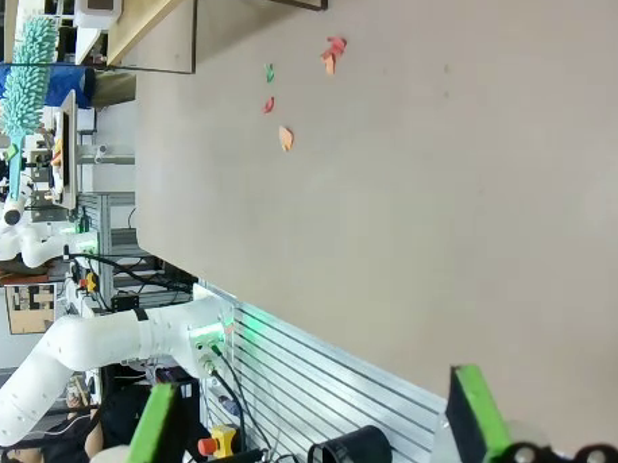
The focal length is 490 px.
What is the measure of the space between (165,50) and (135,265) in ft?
6.319

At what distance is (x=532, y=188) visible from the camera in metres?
0.342

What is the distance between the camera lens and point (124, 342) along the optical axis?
970mm

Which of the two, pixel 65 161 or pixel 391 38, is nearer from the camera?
pixel 391 38

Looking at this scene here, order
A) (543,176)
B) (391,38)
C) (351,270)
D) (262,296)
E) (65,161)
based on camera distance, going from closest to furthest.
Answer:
(543,176) < (391,38) < (351,270) < (262,296) < (65,161)

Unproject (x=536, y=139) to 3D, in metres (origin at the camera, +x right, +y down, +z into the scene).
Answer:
(0.169, -0.068, 0.335)

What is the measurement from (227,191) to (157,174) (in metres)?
0.346

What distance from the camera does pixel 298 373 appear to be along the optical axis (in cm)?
84.8

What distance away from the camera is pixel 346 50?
50.5 centimetres

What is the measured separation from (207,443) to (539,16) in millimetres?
1037

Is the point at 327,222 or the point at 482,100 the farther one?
the point at 327,222

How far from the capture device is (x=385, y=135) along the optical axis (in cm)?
46.8

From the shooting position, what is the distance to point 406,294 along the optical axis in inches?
18.07

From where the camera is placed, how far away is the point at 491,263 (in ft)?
1.236

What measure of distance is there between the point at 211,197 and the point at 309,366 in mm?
330

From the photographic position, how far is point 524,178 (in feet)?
1.142

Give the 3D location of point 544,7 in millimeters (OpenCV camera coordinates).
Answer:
(179, -166, 313)

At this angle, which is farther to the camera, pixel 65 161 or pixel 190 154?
pixel 65 161

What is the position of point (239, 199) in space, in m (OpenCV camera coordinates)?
(-0.102, -0.049, 0.725)

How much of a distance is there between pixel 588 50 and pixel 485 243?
17.2cm

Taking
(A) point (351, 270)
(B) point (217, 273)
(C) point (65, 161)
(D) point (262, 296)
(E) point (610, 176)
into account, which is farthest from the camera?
(C) point (65, 161)

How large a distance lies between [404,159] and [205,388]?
3.119 ft

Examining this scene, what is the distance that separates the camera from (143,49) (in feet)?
3.522
